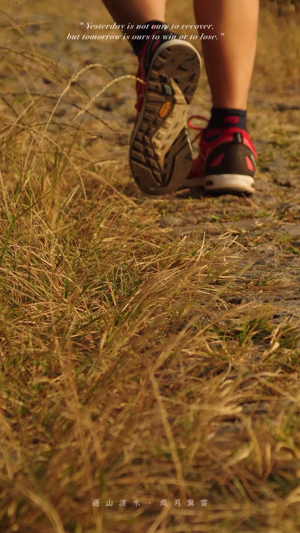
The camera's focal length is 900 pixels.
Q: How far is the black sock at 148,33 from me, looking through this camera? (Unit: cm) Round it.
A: ~140 centimetres
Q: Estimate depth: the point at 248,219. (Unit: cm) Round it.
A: ~144 centimetres
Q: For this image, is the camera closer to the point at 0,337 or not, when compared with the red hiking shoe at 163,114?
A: yes
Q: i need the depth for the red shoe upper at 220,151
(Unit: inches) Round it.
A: ~60 inches
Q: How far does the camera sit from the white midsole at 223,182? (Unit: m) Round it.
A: ~1.51 metres
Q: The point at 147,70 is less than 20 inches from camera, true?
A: no
